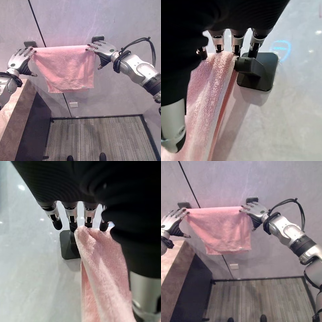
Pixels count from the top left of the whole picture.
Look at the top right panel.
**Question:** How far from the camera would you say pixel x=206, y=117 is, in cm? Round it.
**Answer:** I'd say 14 cm.

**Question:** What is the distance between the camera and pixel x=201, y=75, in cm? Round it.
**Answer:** Pixel x=201, y=75 sits about 15 cm away.

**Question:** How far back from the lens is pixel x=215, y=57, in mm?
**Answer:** It's roughly 158 mm from the lens.

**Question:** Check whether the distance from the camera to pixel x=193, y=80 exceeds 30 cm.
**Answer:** No.

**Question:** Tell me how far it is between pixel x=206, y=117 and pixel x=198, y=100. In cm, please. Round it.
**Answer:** It comes to 3 cm.

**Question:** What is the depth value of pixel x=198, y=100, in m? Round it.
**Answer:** Approximately 0.15 m.

